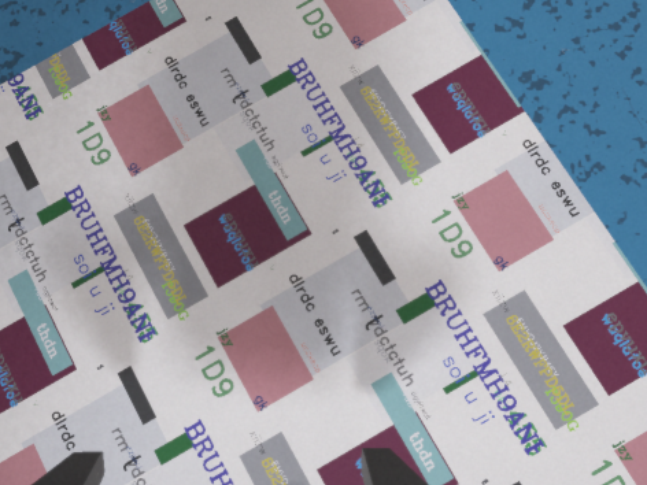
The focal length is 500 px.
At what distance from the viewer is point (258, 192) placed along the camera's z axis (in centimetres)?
15.3

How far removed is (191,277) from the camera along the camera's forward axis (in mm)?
149

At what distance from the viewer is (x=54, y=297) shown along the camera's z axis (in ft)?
0.484

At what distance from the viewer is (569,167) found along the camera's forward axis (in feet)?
0.508

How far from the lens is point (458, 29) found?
0.524 feet

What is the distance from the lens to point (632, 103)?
158 mm

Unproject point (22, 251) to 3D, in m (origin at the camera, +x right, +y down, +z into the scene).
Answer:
(-0.093, 0.003, 0.149)

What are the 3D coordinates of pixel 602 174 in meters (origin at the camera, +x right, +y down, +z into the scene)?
(0.081, -0.020, 0.155)

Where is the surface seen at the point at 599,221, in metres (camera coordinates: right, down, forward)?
(0.079, -0.006, 0.153)

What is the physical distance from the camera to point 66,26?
0.159 m

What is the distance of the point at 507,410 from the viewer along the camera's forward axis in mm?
146

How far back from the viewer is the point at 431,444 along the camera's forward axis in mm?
144
